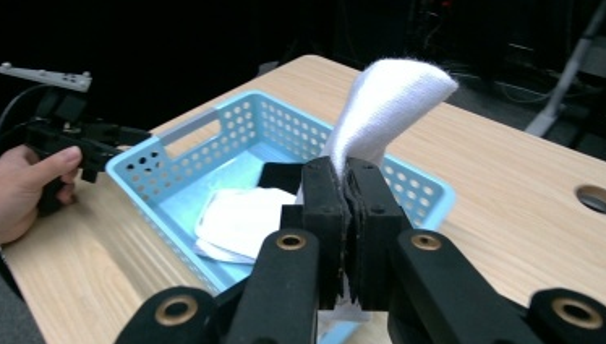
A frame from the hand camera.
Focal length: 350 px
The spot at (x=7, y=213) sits 35.4cm from the camera.
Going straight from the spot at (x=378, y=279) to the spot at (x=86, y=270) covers 38.7cm.
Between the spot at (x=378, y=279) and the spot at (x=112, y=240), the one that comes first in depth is the spot at (x=378, y=279).
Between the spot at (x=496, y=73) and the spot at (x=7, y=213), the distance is 174.1cm.
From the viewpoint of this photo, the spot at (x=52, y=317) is 33.5cm away.
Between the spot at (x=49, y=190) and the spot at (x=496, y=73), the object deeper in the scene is the spot at (x=496, y=73).
